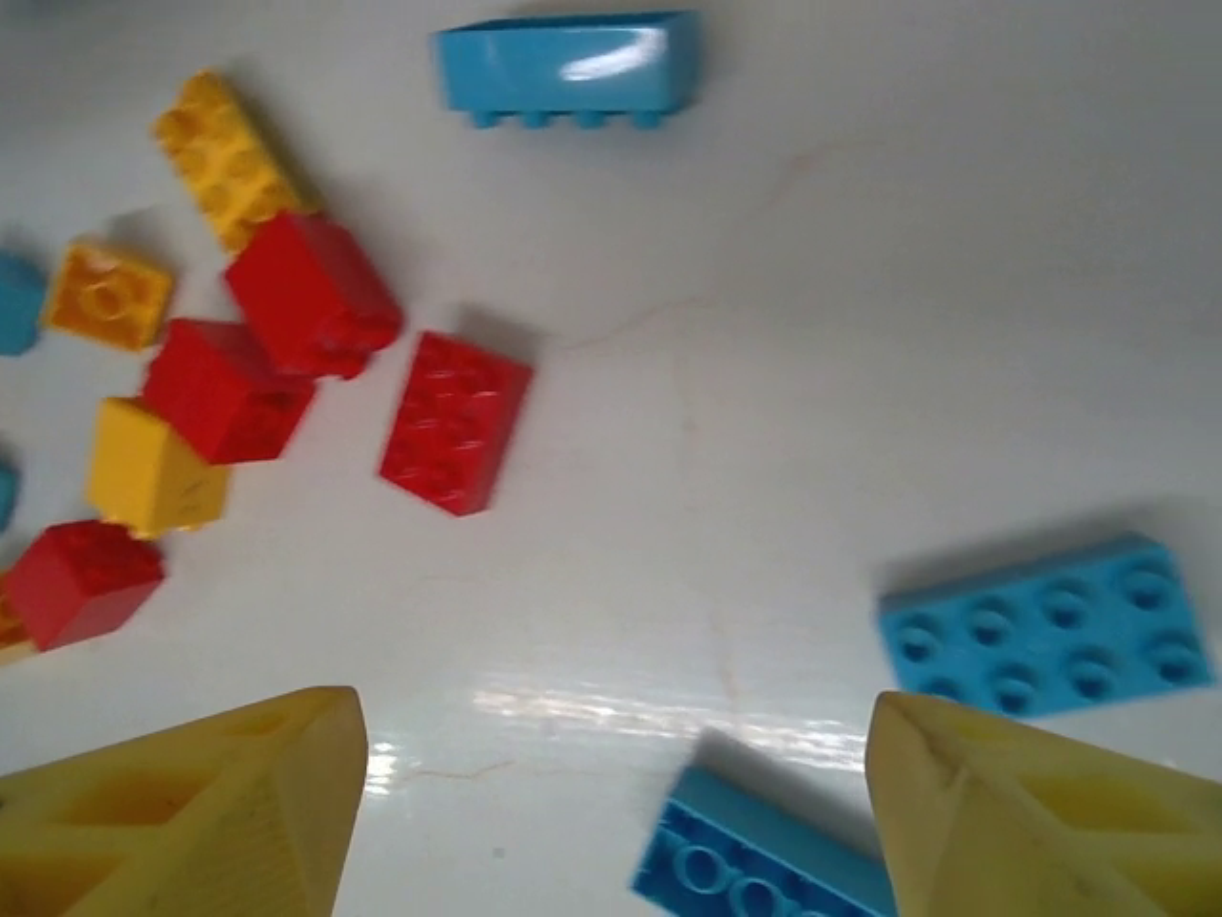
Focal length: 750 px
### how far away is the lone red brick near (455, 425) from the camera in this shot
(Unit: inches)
8.6in.

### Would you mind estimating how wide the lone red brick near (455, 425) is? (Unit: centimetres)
3.4cm.

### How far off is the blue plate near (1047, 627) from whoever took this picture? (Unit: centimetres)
16.5cm.

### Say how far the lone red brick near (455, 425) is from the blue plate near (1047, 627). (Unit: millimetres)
158mm.

